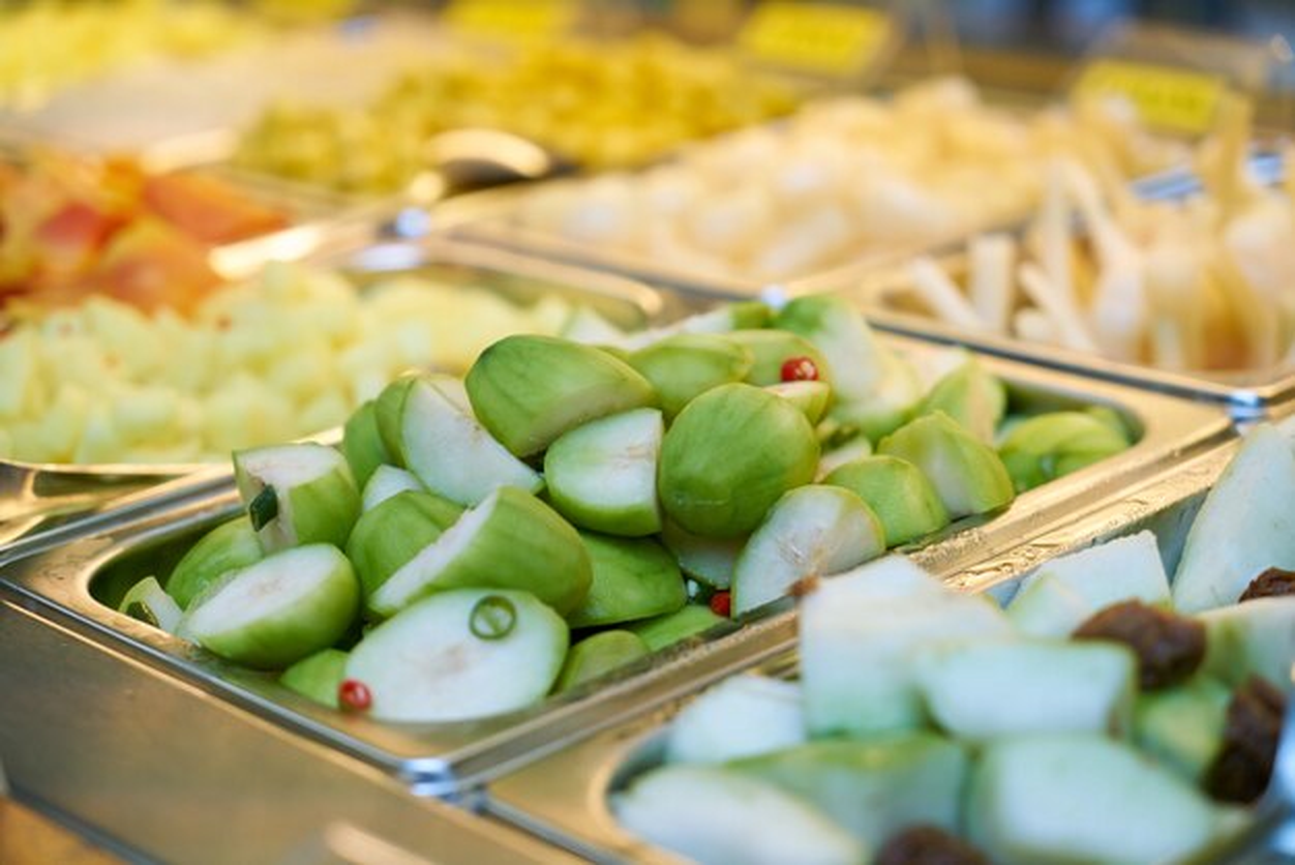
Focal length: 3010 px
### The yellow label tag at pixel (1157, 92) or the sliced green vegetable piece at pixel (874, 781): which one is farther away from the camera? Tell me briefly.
The yellow label tag, by depth.

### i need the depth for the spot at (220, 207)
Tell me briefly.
Its depth is about 129.6 cm.

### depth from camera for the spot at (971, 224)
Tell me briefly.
About 126.6 cm.

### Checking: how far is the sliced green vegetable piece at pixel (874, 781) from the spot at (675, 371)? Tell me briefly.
It's about 19.6 cm.

